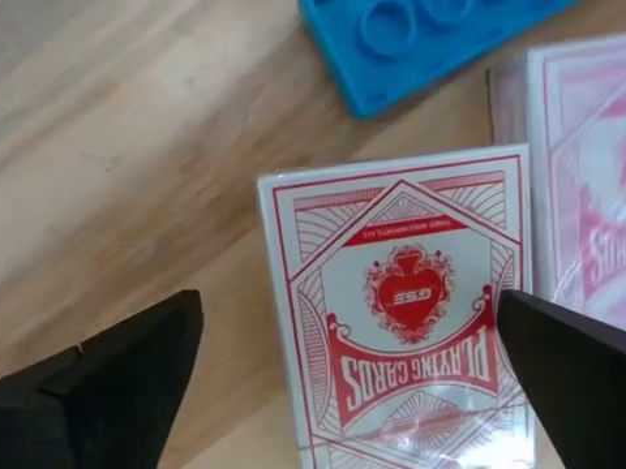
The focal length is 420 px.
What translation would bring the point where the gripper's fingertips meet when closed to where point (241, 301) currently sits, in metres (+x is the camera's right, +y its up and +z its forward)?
(-0.031, 0.001, 0.009)

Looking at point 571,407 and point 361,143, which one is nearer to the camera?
point 571,407

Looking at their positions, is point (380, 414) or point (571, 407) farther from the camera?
point (380, 414)

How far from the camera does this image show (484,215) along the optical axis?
3.96 inches

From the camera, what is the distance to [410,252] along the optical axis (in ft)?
0.329

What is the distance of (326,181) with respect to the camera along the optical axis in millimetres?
95

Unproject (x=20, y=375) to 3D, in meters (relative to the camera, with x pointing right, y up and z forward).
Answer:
(-0.044, -0.021, 0.063)

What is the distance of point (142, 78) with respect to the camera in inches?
4.11

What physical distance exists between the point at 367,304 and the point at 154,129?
6.9cm

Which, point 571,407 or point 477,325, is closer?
point 571,407

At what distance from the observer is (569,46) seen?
3.74 inches

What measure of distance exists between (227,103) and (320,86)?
0.079ft

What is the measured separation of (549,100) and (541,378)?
0.063 meters

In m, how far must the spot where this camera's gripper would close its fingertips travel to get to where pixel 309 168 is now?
0.040

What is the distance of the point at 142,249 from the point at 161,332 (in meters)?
0.036

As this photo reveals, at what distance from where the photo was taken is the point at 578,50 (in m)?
0.095

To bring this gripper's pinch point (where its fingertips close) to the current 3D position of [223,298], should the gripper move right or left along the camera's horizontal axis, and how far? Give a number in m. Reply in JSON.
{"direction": "left", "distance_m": 0.036}

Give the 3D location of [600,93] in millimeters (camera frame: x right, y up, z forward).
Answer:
(68, 33, 98)

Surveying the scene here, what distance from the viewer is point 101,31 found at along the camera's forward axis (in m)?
0.101

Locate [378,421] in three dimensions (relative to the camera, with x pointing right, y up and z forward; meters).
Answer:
(0.017, -0.048, 0.108)

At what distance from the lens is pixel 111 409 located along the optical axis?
0.068 meters

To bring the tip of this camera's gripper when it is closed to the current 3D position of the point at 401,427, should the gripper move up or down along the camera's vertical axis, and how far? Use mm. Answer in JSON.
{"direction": "down", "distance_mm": 31}

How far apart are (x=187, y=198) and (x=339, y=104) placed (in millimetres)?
47

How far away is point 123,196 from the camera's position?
10.9 centimetres

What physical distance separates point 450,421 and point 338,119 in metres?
0.085
